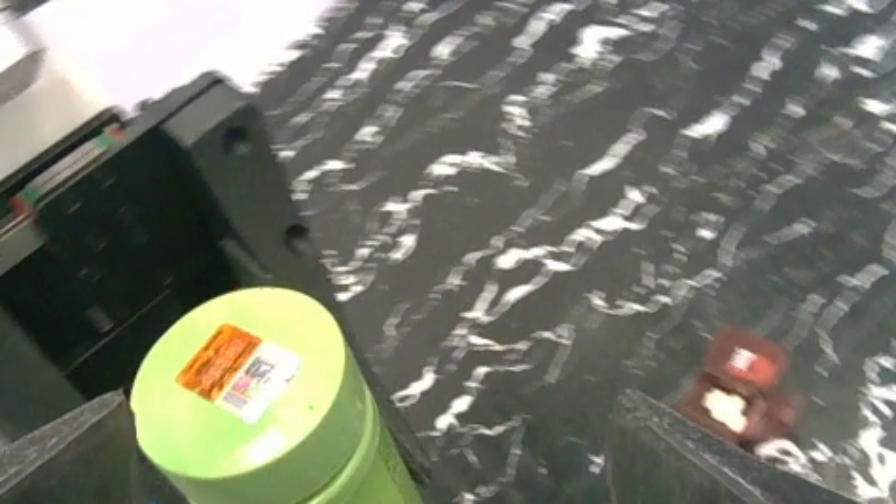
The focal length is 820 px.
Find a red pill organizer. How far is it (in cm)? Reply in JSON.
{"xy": [737, 406], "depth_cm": 46.6}
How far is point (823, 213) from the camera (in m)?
0.502
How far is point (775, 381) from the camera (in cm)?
45.9
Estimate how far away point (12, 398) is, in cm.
19.2
